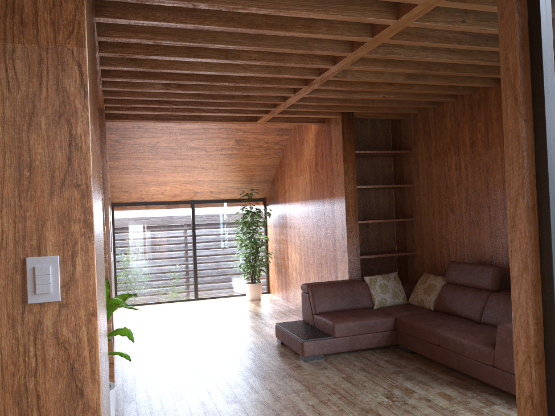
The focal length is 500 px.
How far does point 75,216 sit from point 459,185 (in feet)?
13.6

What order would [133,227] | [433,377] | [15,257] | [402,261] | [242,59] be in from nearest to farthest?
[15,257] < [242,59] < [433,377] < [402,261] < [133,227]

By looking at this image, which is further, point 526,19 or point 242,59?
point 242,59

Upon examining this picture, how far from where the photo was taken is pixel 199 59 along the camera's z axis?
3.29 meters

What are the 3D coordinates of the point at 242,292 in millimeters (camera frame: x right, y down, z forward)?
(-565, 1351, 8088)

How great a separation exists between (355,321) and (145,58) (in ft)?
9.06

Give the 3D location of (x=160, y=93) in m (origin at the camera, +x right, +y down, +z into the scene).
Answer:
(-0.99, -0.98, 4.30)

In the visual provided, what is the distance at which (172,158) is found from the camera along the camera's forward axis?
22.6 ft

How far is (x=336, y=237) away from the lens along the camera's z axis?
5608mm

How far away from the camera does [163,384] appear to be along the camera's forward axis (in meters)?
3.86

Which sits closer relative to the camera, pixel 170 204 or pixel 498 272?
pixel 498 272

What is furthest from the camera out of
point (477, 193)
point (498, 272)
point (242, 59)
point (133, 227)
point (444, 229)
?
point (133, 227)

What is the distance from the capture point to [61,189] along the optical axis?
1414 millimetres

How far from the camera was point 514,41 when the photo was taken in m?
1.97

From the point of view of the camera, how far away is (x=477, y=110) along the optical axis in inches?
181

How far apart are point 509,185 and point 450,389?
2.00 m

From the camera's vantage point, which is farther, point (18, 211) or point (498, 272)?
point (498, 272)

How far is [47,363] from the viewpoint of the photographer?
139 centimetres

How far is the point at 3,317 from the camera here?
1.36m

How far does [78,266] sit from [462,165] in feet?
13.6

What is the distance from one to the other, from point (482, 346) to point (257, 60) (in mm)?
2494

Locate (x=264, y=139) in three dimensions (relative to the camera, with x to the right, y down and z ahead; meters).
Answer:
(-0.17, -0.94, 6.93)

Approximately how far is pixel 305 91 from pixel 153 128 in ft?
8.94
